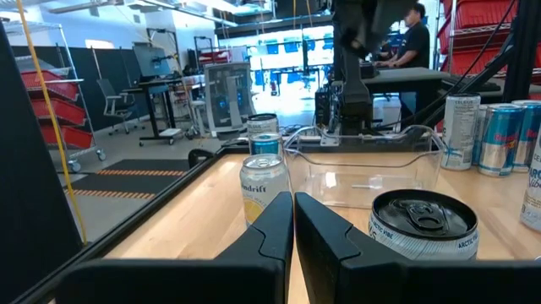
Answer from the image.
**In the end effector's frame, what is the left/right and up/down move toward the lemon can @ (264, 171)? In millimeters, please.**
To center the lemon can @ (264, 171) on the tool axis, the gripper moves 22 millimeters to the left and 84 millimeters down.

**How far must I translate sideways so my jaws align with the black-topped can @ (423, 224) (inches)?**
2.7 inches to the right to line up with the black-topped can @ (423, 224).

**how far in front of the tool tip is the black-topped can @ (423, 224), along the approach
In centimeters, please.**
About 2.3 centimeters.

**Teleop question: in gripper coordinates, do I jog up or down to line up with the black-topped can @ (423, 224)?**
In gripper coordinates, pointing straight at the black-topped can @ (423, 224) requires the gripper to move down.

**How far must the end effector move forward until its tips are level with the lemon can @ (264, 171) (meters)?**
0.224 meters along the approach axis.

